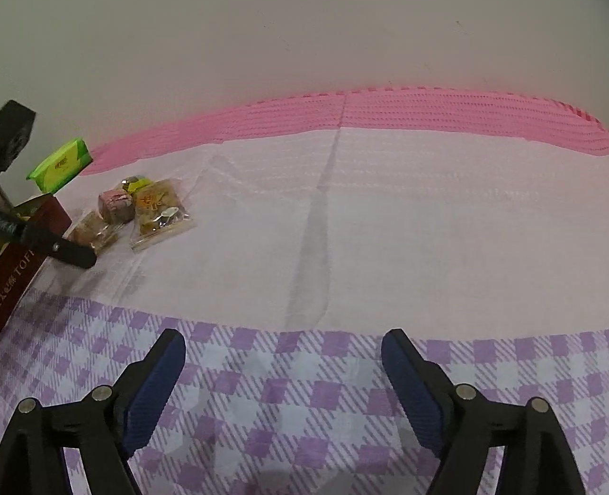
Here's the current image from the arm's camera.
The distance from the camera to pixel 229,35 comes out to 36.1 centimetres.
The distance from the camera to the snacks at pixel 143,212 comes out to 22.7 centimetres.
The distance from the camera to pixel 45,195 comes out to 26.4 centimetres.
